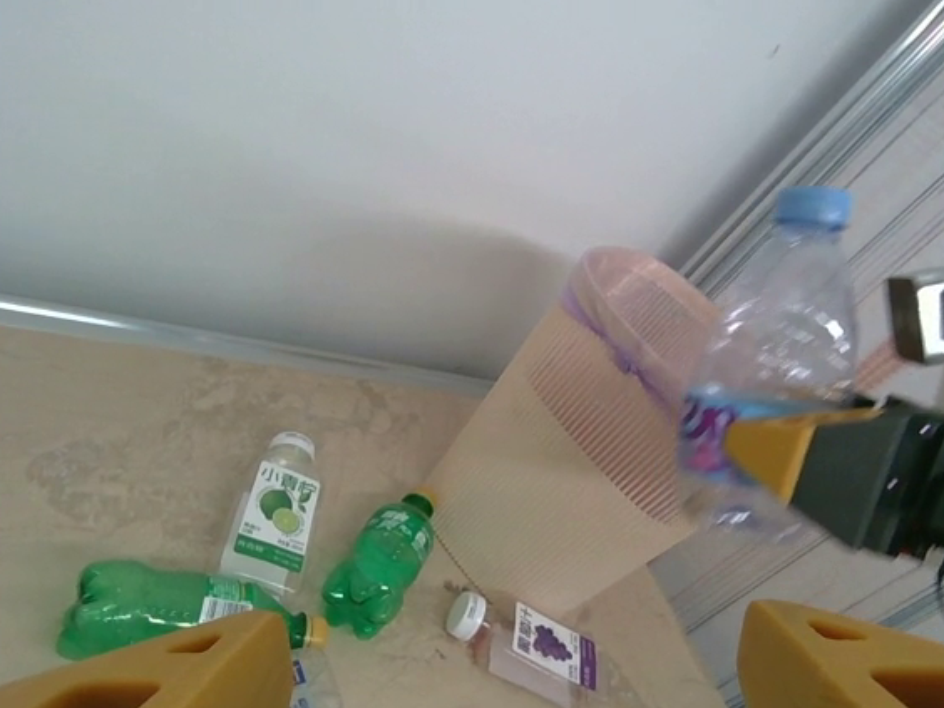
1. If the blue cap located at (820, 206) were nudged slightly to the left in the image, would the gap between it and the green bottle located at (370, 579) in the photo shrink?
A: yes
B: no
A: yes
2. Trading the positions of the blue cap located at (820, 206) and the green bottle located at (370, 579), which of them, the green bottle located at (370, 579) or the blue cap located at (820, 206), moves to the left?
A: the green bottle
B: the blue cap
B: the blue cap
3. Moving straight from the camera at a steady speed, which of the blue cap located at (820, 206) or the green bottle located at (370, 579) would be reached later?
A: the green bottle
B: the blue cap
A: the green bottle
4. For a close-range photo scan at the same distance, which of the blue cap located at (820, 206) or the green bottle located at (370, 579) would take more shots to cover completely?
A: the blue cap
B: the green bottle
B: the green bottle
